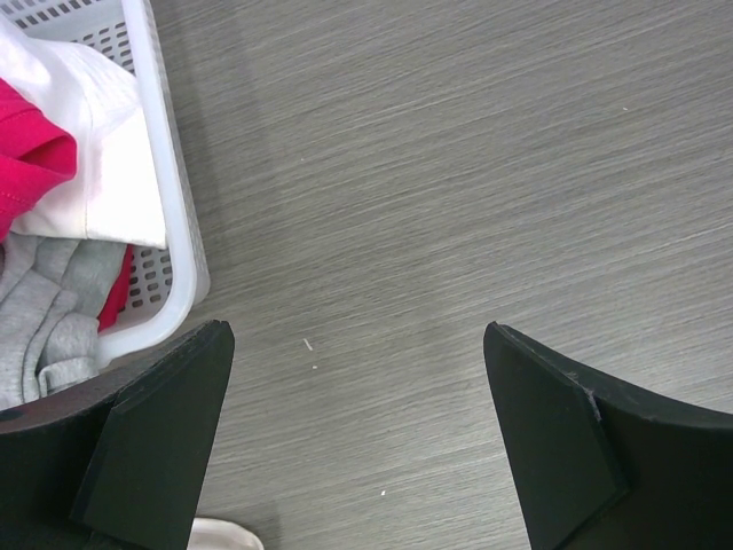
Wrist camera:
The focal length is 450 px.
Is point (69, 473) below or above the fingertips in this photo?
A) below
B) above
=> A) below
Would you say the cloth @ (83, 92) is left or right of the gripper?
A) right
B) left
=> B) left
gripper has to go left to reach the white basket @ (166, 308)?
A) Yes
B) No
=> A) Yes
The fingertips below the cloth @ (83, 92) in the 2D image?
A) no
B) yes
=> B) yes
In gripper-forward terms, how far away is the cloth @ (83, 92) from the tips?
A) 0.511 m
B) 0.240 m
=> B) 0.240 m
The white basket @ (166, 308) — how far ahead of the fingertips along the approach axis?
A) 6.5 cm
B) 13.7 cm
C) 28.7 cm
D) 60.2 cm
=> A) 6.5 cm
